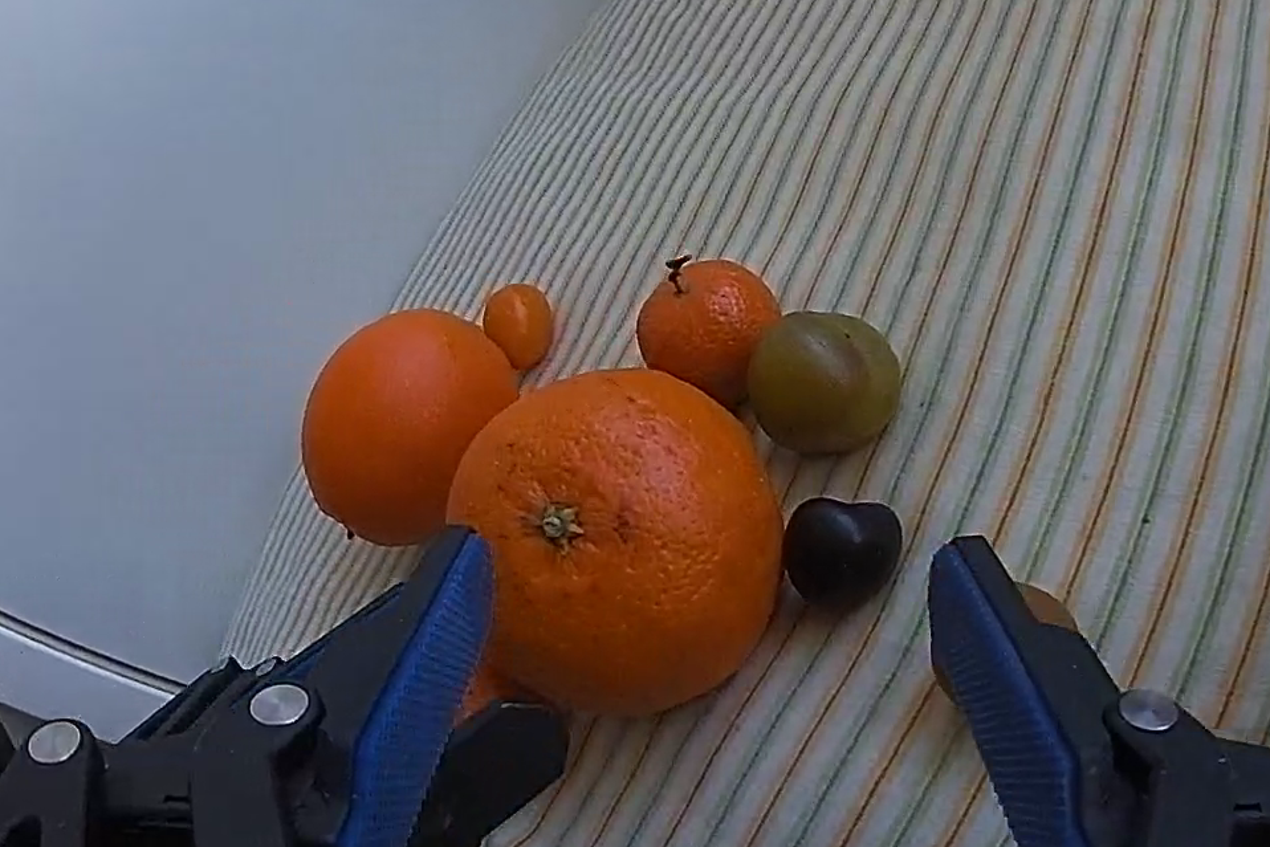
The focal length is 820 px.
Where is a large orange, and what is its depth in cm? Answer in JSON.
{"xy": [626, 513], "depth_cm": 14.5}
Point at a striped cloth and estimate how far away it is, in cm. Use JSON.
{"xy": [1142, 183], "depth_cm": 17.0}
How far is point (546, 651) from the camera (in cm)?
14.5
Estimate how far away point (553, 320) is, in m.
0.277
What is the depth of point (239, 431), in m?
0.323
